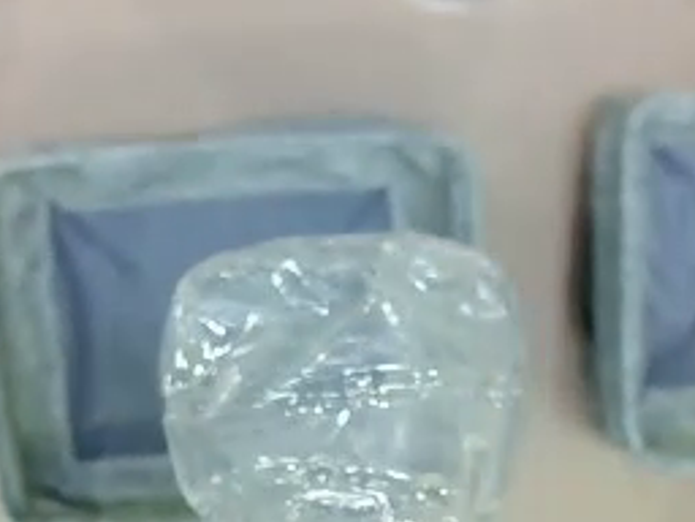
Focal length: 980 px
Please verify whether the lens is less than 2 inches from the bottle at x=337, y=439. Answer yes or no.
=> No
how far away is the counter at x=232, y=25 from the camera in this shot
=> About 23.4 inches from the camera.
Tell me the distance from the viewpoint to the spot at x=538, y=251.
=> I'd say 24.8 inches.
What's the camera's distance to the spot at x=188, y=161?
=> The spot at x=188, y=161 sits about 23.3 inches away.
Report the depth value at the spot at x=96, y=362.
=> Somewhere near 23.7 inches.
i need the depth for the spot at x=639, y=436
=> I'd estimate 22.4 inches.
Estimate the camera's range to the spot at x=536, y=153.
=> It's about 24.6 inches away.
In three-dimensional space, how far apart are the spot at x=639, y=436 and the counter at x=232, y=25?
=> About 13.5 inches.
